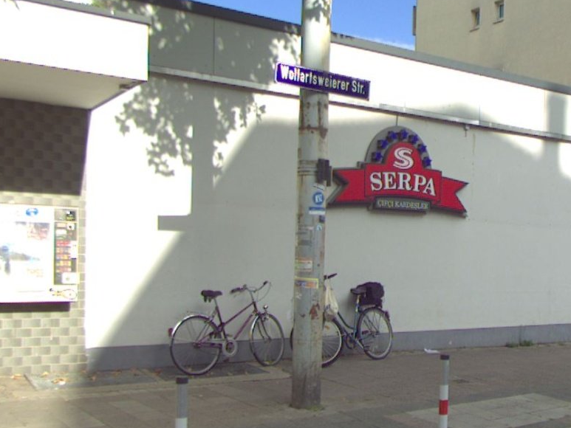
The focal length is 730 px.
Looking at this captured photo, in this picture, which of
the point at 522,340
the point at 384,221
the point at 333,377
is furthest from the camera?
the point at 522,340

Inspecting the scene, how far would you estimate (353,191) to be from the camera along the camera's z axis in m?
10.4

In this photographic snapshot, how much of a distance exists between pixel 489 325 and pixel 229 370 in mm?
4828

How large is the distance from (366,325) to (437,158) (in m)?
2.78

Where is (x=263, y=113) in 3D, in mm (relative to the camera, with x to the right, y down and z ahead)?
(-264, -1273, 9943)

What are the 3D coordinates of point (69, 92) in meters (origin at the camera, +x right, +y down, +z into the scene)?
(-2.25, -1.21, 8.10)

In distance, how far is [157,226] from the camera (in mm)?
9214

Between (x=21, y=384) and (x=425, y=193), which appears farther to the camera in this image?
(x=425, y=193)

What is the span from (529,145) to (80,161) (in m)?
7.46

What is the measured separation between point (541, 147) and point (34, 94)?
325 inches

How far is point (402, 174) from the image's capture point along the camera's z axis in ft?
35.5

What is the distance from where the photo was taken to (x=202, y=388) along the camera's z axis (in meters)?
7.86

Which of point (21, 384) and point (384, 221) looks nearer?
point (21, 384)

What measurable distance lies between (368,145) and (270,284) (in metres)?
2.52

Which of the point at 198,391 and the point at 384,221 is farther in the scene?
the point at 384,221

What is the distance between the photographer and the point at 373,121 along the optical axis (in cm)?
1079

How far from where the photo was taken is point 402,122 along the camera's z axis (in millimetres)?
10999

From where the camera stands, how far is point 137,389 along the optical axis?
25.6ft

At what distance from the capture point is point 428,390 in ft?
26.0

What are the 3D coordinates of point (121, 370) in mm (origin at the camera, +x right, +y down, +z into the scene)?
(-1911, 1782, 8746)

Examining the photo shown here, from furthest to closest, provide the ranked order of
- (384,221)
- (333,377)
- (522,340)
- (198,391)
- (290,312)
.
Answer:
1. (522,340)
2. (384,221)
3. (333,377)
4. (198,391)
5. (290,312)

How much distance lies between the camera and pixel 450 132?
37.7ft

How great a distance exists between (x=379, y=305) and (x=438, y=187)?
6.66 feet
